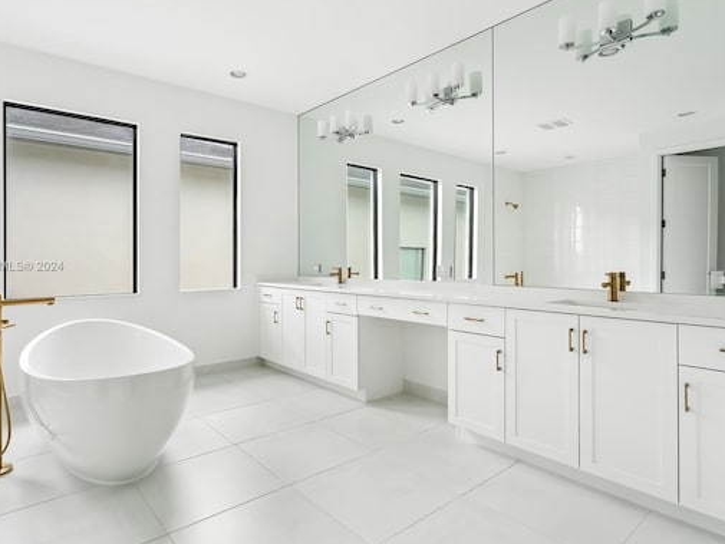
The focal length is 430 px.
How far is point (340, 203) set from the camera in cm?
421

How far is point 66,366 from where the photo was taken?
2.65 m

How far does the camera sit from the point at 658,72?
2303 millimetres

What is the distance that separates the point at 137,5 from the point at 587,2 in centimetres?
268

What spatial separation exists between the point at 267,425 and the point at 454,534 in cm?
149

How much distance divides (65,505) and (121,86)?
3168 millimetres

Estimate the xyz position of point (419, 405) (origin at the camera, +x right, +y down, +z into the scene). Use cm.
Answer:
(43, 103, 334)

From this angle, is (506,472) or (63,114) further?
(63,114)

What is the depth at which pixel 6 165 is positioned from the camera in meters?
3.05

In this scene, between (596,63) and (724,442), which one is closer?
(724,442)

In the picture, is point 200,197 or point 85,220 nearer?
point 85,220

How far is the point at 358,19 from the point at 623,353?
2.49 metres

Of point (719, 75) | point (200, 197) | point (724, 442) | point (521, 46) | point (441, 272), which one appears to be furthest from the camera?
point (200, 197)

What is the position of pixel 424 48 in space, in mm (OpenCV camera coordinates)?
(456, -1680, 3224)

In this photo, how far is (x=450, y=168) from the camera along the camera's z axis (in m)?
3.35

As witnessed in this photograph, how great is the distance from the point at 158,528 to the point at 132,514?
0.18 meters

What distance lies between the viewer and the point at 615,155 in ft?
8.27

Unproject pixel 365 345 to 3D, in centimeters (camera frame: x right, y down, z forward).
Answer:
(2, 57, 336)

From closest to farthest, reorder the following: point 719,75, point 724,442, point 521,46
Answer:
point 724,442 < point 719,75 < point 521,46

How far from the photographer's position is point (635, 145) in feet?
8.02

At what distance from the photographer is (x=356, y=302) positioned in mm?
3318

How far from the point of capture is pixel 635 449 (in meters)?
1.95

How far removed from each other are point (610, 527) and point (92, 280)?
3.78 meters
